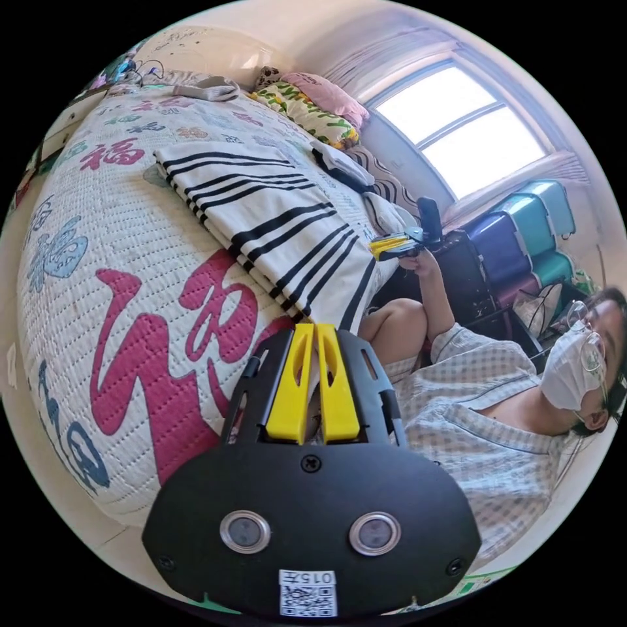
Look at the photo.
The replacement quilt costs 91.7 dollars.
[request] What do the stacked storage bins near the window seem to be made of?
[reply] Plastic, it seems.
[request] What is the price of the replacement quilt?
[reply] 91.7 dollars.
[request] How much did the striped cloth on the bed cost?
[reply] I can't tell from the photo.
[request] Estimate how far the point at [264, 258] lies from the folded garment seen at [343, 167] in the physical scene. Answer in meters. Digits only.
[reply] 0.678
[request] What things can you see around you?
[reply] A bed, striped cloth, pillows, storage bins, a window, a masked person and grippers.
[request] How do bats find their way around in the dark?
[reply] Most bats use echolocation, making high-pitched calls and listening for the echoes.
